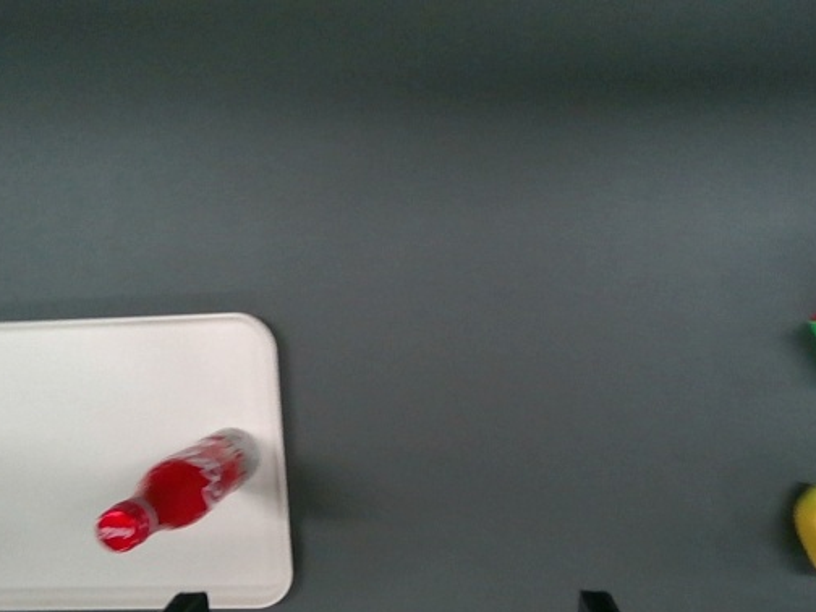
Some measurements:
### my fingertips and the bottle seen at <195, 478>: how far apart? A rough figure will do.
~13 inches

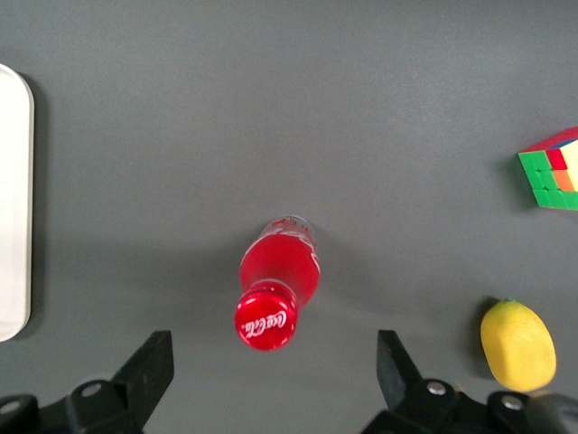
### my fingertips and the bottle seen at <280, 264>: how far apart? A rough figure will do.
~2 inches

